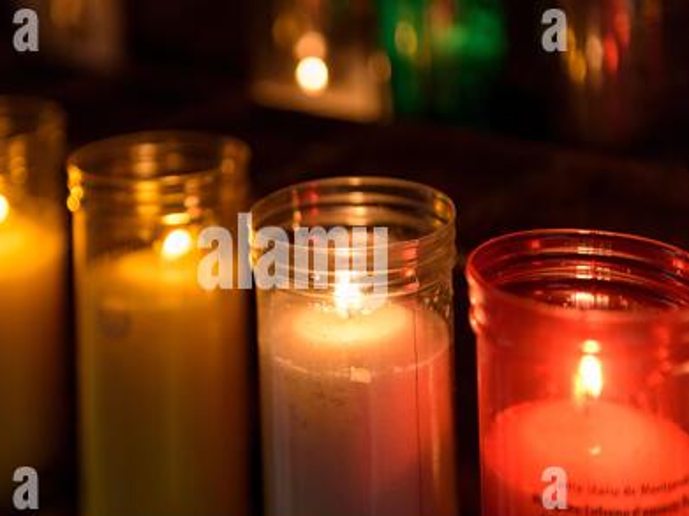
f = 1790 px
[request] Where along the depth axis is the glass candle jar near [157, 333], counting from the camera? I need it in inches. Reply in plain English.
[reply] The depth at the glass candle jar near [157, 333] is 24.8 inches.
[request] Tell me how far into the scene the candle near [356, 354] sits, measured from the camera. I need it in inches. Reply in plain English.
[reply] The candle near [356, 354] appears at a camera distance of 22.2 inches.
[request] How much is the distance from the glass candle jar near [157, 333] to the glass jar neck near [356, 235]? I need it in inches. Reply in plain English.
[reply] The real-world distance between the glass candle jar near [157, 333] and the glass jar neck near [356, 235] is approximately 3.2 inches.
